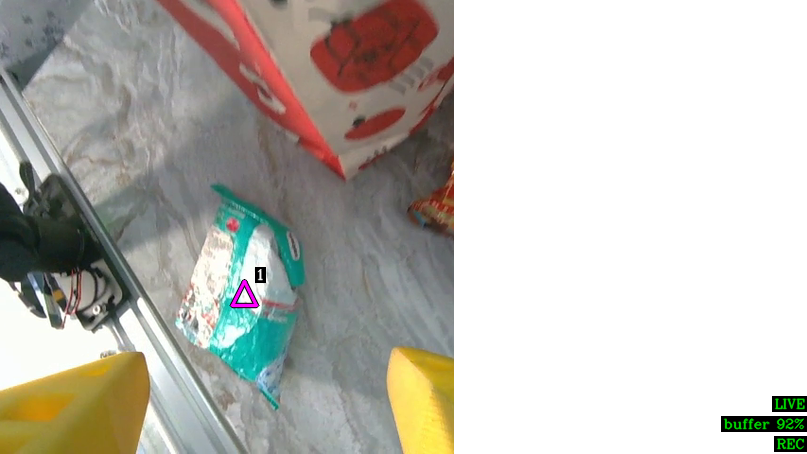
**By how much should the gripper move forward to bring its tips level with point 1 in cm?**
18.0 cm

